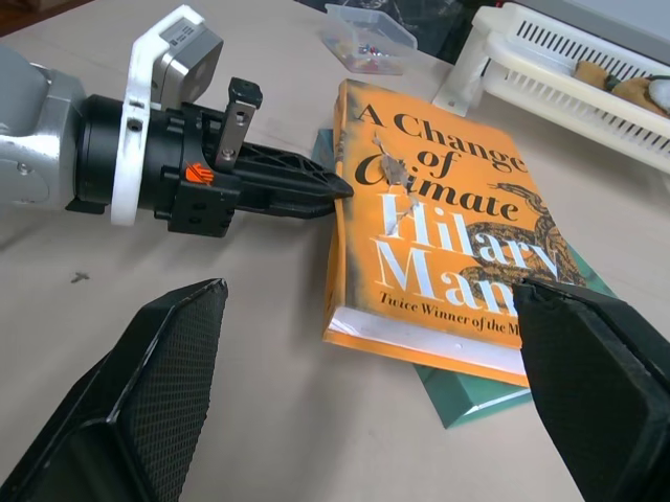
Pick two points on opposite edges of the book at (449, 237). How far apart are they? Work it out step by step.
Actual size: about 15.7 cm
Endpoints: (336, 210), (579, 269)
Apparent size = sqrt((579 - 336)^2 + (269 - 210)^2) = 250 px
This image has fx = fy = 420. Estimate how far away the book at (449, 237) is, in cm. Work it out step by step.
Distance = focal length * actual size / apparent size = 420 * 15.7 / 250 = 26.4 cm
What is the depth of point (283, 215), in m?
0.240
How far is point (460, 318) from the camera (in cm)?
20.4
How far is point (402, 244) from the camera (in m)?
0.231
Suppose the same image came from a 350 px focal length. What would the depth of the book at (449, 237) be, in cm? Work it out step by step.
Distance = focal length * actual size / apparent size = 350 * 15.7 / 250 = 22.0 cm
